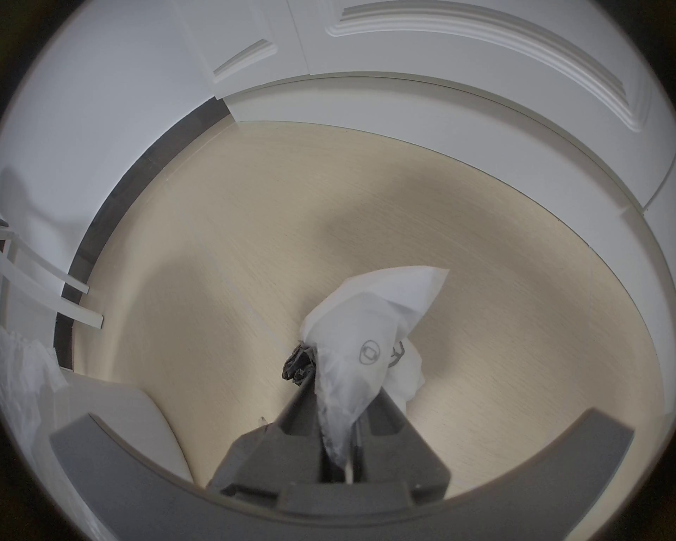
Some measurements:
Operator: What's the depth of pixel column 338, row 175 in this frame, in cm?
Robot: 19 cm
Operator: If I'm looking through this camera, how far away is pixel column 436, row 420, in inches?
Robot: 3 in
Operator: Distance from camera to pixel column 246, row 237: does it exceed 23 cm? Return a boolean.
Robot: False
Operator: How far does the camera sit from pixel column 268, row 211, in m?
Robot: 0.18 m
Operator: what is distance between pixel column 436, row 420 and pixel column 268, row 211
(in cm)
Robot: 23 cm
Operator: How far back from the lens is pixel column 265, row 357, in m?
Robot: 0.12 m
